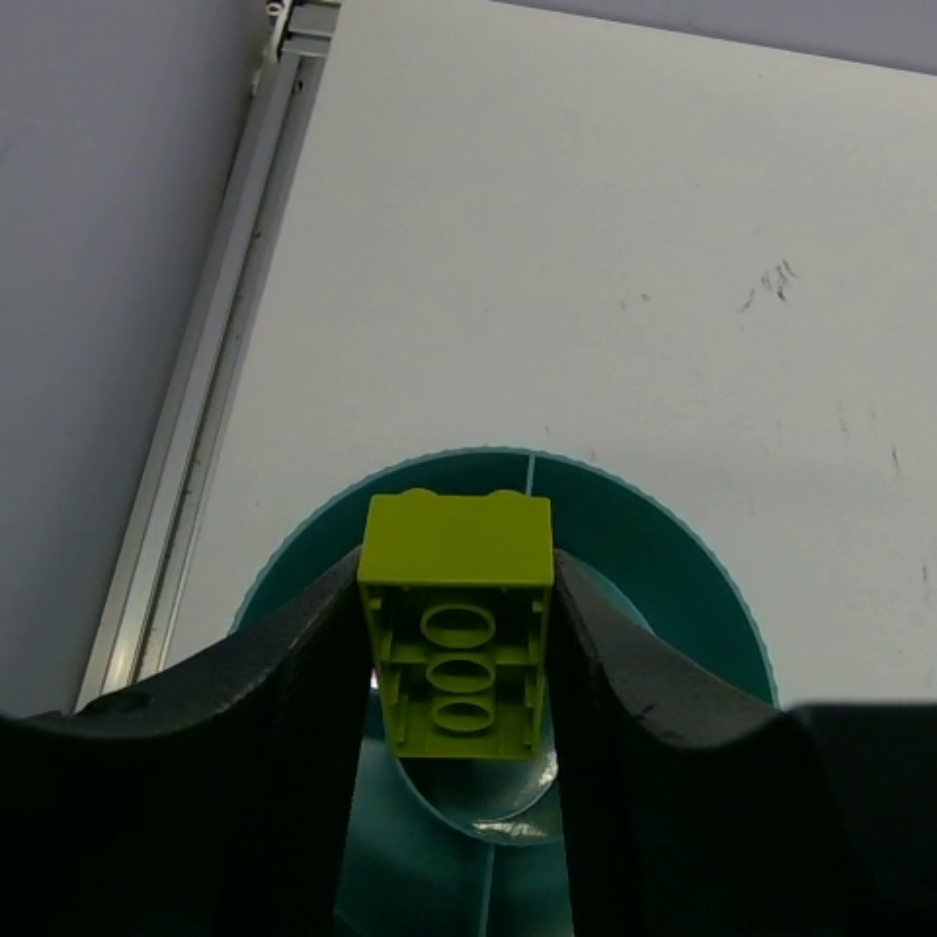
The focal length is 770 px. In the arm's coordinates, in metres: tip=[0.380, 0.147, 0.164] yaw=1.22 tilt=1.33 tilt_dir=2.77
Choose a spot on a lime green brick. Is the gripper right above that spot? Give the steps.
Lime green brick: at (455, 570)
Spot straight below the gripper: (459, 564)
Offset right in the image: about -0.001 m
Offset up in the image: about -0.009 m
Image right, in the arm's axes = (cos(yaw), sin(yaw)) = (cos(1.22), sin(1.22)) = (0.344, 0.939)
Image up, in the arm's axes = (-sin(yaw), cos(yaw)) = (-0.939, 0.344)
Move = offset right * image right + offset up * image up = -0.001 * (0.344, 0.939) + (-0.009) * (-0.939, 0.344) = (0.008, -0.004) m
New position = tip + move = (0.380, 0.147) + (0.008, -0.004) = (0.388, 0.143) m
Distance to move = sqrt(0.008^2 + (-0.004)^2) = 0.009 m
Lined up (within 0.02 m)? 0.009 < 0.02, so yes
